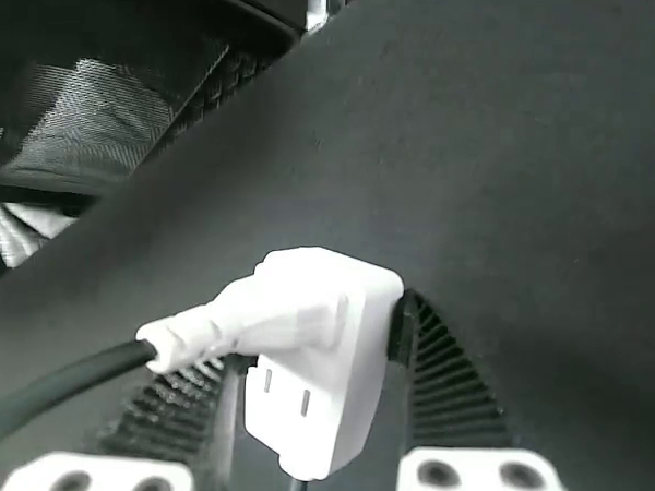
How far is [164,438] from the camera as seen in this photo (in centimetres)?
8.8

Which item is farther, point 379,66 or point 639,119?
point 379,66

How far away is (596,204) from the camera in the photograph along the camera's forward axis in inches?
6.34

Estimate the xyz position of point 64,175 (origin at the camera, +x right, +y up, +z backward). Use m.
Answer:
(-0.304, 0.081, -0.571)

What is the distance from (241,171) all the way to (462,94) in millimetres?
132

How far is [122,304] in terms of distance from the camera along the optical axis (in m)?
0.335

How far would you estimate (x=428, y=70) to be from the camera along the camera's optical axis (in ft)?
0.701

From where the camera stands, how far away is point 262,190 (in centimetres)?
26.7

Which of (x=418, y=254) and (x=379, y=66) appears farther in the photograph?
(x=379, y=66)

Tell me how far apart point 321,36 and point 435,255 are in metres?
0.139

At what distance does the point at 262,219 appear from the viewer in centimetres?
26.2

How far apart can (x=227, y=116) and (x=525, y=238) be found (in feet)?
0.660

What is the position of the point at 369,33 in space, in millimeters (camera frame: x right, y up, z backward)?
(20, 102, -239)

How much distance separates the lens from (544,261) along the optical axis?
16.8cm

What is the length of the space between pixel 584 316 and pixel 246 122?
207 mm

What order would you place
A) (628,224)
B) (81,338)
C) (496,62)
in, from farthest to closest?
(81,338), (496,62), (628,224)

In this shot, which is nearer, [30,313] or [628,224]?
[628,224]

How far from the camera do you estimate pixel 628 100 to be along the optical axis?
0.162m

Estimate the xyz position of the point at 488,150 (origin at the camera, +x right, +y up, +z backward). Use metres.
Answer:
(0.061, 0.036, -0.189)

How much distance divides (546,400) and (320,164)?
0.467 ft

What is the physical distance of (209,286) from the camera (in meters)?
0.280

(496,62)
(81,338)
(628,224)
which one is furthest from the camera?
(81,338)

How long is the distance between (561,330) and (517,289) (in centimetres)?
1.9
